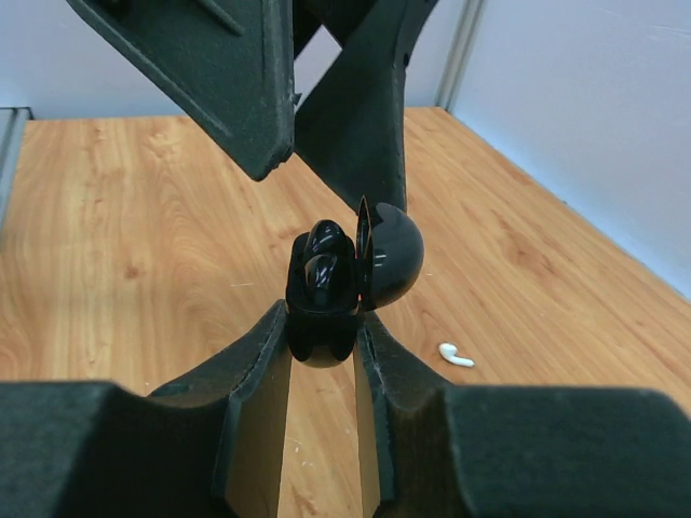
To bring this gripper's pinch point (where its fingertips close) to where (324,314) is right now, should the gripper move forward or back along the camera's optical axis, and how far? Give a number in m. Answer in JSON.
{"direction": "back", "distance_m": 0.041}

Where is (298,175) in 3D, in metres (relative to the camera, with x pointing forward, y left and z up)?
(0.578, 0.060, 0.111)

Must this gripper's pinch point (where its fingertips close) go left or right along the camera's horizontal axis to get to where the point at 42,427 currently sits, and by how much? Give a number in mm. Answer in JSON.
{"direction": "left", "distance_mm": 16}

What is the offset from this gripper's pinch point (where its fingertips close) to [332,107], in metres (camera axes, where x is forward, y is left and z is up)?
(0.034, -0.002, 0.085)

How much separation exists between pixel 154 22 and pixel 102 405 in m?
0.113

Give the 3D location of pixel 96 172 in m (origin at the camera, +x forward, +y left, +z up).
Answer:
(0.514, 0.304, 0.104)

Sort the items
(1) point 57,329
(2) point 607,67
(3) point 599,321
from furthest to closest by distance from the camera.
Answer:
(2) point 607,67, (3) point 599,321, (1) point 57,329

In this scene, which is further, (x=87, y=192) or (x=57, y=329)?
(x=87, y=192)

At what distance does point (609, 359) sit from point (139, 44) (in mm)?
462

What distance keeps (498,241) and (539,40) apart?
0.366 m

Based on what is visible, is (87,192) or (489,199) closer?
(87,192)

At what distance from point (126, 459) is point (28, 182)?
0.568 metres

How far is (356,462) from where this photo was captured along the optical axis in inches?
11.81

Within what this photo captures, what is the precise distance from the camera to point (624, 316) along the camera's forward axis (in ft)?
1.505

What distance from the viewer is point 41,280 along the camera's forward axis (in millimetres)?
379

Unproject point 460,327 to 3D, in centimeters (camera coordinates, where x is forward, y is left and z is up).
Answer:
(41.2, -11.6, -7.0)

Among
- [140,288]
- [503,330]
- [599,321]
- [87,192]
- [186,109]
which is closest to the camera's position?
[186,109]

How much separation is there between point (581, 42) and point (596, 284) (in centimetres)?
35.8

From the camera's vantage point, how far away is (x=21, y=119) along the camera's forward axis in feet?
1.900

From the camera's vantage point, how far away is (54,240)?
0.418m

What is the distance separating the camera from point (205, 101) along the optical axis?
0.103 m

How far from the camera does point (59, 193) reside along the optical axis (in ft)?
1.555

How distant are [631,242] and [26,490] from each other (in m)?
0.692

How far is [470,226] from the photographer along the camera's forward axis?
1.797ft

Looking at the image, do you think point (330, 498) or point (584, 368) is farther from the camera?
point (584, 368)

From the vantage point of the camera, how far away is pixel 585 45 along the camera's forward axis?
0.593 meters

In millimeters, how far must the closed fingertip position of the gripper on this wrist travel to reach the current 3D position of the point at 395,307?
279
